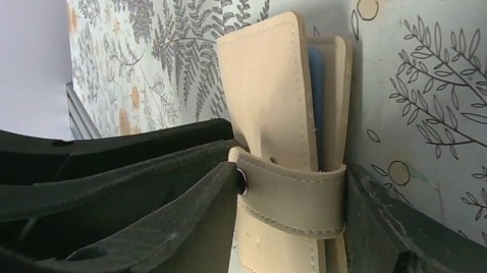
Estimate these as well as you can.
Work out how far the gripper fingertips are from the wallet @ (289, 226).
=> Looks like 17 millimeters.
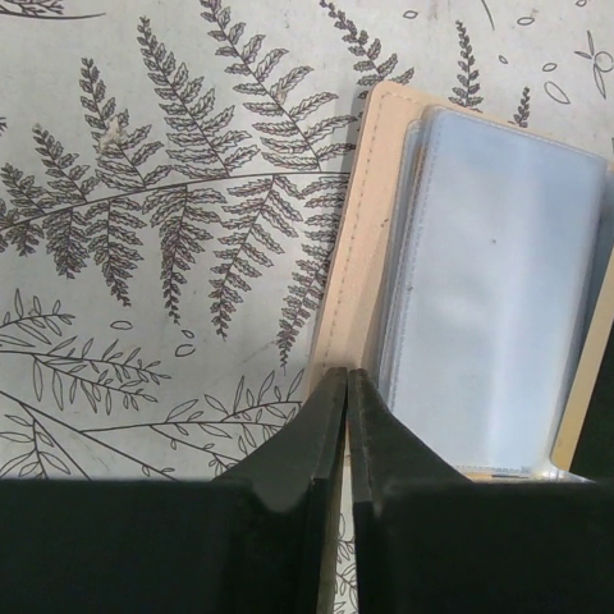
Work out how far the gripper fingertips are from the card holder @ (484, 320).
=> Looks like 40 millimeters.
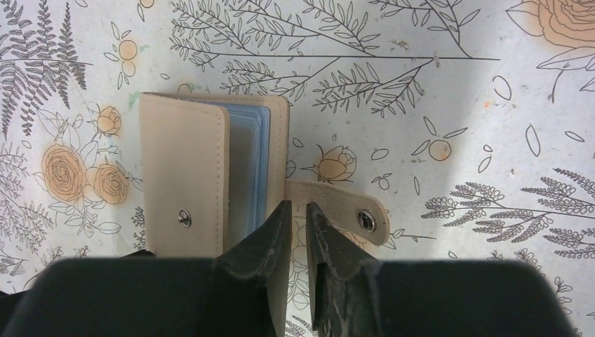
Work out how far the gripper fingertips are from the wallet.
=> Looks like 54 millimeters.
